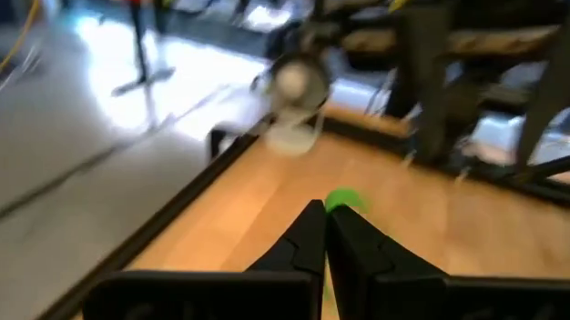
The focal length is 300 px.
Camera distance of the surface at (140, 74)? 9.4 feet
the depth at the surface at (40, 111)? 7.1 feet
Is the surface at (50, 240) more than 7.4 feet from where the picture was taken? True or false? False
Give the depth of the surface at (28, 183) relative to the camera. 5.2 feet
Estimate how far from the lens the surface at (49, 204) is. 4.9 feet
